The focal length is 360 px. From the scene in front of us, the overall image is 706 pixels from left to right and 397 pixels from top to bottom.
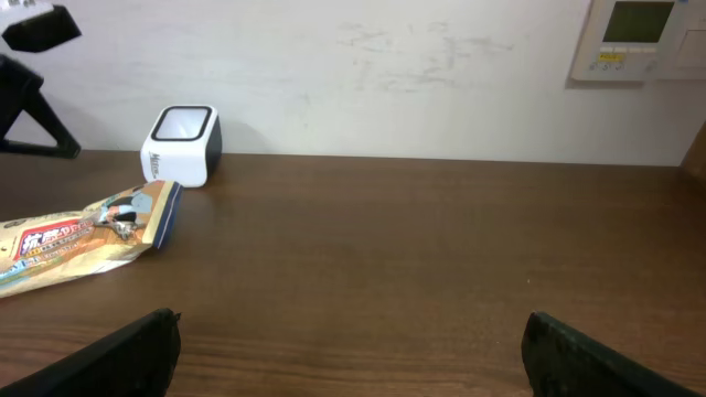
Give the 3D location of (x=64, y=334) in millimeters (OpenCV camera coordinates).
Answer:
(-234, 113, 291)

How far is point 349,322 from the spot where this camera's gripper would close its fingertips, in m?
0.226

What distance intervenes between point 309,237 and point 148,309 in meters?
0.175

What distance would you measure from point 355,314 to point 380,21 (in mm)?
424

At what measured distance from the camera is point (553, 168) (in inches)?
23.90

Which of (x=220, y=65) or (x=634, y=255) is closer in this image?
(x=634, y=255)

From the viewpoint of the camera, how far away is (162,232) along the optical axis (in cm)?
36.7

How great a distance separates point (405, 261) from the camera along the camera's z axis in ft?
1.256

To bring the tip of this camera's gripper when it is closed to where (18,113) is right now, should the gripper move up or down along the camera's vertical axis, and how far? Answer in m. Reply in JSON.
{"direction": "up", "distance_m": 0.100}

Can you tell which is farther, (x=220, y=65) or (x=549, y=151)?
(x=549, y=151)

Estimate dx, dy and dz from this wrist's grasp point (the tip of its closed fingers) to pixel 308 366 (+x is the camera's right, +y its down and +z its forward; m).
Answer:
(-0.031, 0.094, 0.177)

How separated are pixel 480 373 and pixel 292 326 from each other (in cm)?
15.3

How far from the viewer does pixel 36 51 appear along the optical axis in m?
0.283

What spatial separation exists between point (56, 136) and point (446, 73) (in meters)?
0.501

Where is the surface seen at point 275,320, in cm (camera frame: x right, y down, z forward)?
(-6.5, 10.7, 31.0)

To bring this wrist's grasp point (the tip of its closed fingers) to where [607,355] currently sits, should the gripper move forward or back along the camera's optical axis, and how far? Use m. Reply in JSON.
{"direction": "back", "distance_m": 0.027}

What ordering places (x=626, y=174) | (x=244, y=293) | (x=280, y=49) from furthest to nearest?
(x=626, y=174)
(x=280, y=49)
(x=244, y=293)

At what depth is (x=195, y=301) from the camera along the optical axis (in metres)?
0.327

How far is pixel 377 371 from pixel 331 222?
0.210m

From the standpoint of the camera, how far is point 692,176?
587 millimetres

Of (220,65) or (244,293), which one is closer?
(244,293)

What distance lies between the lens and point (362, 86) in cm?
57.7

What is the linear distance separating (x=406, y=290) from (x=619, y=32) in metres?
0.505

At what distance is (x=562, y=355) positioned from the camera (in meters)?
0.078

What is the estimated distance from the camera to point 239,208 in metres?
0.470

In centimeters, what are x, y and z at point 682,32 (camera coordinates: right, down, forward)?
(48.2, -23.9, 51.6)

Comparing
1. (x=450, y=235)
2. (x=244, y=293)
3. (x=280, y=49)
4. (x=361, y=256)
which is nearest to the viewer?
(x=244, y=293)
